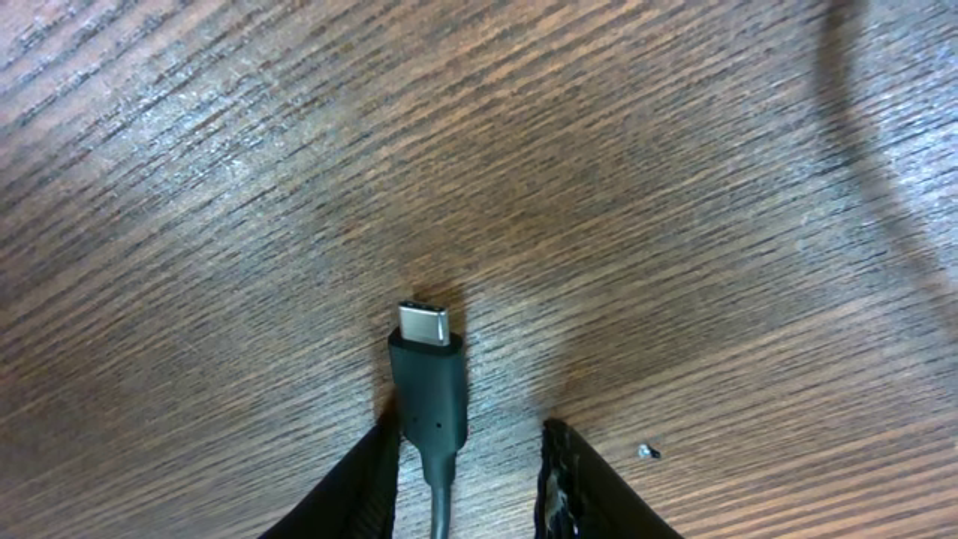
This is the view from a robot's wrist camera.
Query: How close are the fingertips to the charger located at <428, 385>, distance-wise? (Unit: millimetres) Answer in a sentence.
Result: The gap from the gripper tips to the charger located at <428, 385> is around 20 millimetres.
